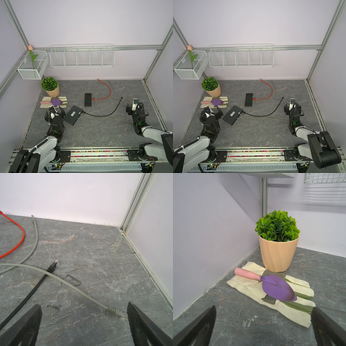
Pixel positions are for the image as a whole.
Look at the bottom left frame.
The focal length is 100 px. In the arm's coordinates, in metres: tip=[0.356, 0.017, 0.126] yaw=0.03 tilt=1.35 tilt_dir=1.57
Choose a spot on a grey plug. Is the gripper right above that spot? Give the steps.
Grey plug: at (114, 310)
Going straight down, the gripper lands at: (73, 342)
Offset right in the image ~ 0.077 m
Offset up in the image ~ 0.046 m
Image right, in the arm's axes = (cos(yaw), sin(yaw)) = (cos(0.03), sin(0.03)) = (1.000, 0.030)
Image up, in the arm's axes = (-sin(yaw), cos(yaw)) = (-0.030, 1.000)
Move = offset right * image right + offset up * image up = 0.077 * (1.000, 0.030) + 0.046 * (-0.030, 1.000) = (0.076, 0.048) m
Goal = tip + move = (0.356, 0.017) + (0.076, 0.048) = (0.432, 0.065) m
Length of the move = sqrt(0.076**2 + 0.048**2) = 0.090 m
Lined up (within 0.02 m)? 0.090 >= 0.02, so no
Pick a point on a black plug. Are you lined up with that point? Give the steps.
Black plug: at (53, 266)
Going straight down, the gripper lands at: (73, 342)
Offset right in the image ~ -0.059 m
Offset up in the image ~ 0.132 m
Image right, in the arm's axes = (cos(yaw), sin(yaw)) = (cos(0.03), sin(0.03)) = (1.000, 0.030)
Image up, in the arm's axes = (-sin(yaw), cos(yaw)) = (-0.030, 1.000)
Move = offset right * image right + offset up * image up = -0.059 * (1.000, 0.030) + 0.132 * (-0.030, 1.000) = (-0.063, 0.130) m
Goal = tip + move = (0.356, 0.017) + (-0.063, 0.130) = (0.293, 0.147) m
Length of the move = sqrt((-0.063)**2 + 0.130**2) = 0.144 m
Lined up (within 0.02 m)? 0.144 >= 0.02, so no
